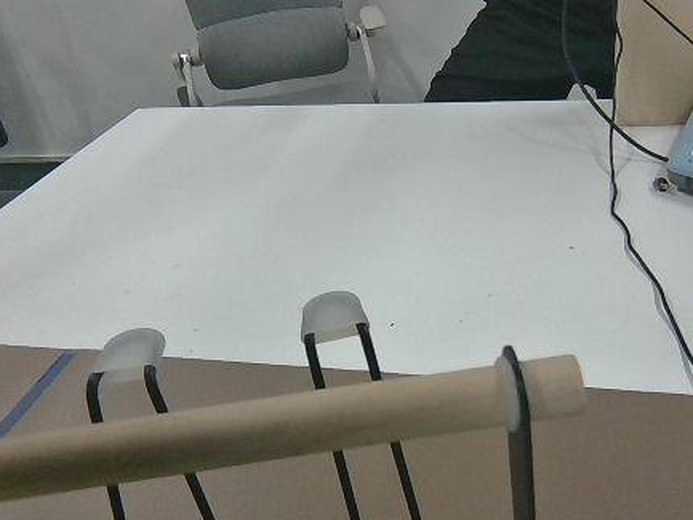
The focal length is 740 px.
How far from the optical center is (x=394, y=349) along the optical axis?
0.623 m

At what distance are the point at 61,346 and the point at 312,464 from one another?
39.8 cm

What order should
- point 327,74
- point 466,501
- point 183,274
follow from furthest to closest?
point 327,74, point 183,274, point 466,501

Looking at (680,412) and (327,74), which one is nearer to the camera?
(680,412)

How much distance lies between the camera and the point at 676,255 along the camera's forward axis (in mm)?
673

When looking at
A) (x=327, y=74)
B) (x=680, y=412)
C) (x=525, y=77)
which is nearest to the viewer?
(x=680, y=412)

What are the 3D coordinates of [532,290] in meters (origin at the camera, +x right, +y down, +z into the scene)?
(0.168, 0.027, 0.664)

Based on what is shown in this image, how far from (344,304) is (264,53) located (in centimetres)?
201.4

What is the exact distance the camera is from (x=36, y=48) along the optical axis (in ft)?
8.716

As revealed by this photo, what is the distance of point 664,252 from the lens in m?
0.681

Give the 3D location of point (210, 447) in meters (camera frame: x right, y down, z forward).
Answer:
(-0.030, 0.042, 0.167)

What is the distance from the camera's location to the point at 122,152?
1.094 meters

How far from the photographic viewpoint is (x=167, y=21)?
8.052 feet

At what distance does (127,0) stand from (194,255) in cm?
191.2

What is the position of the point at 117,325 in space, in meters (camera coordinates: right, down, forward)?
(-0.213, 0.062, 0.716)

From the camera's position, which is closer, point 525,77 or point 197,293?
point 197,293

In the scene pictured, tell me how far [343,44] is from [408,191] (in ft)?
4.588

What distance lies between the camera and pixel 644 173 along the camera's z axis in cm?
81.4

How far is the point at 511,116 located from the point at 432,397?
2.929 feet

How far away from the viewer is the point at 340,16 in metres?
2.132

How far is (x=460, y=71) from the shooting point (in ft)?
4.029

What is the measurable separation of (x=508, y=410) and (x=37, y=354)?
42.5 cm
